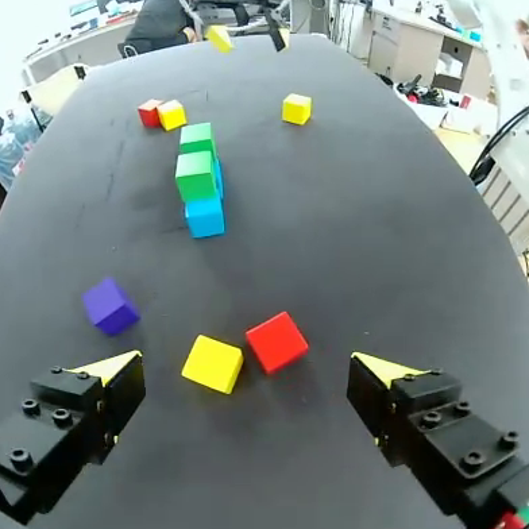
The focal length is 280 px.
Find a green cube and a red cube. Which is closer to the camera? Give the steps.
Green cube: at (195, 169), depth ≈ 22.3 cm
Red cube: at (275, 340), depth ≈ 17.8 cm
Compare the depths: 17.8 < 22.3
Closer to the camera: red cube
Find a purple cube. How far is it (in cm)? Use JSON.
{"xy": [111, 311], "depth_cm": 19.4}
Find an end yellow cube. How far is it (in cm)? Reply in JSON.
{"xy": [173, 118], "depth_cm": 35.4}
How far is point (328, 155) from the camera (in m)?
0.313
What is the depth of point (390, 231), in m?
0.250
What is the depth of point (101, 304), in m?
0.198
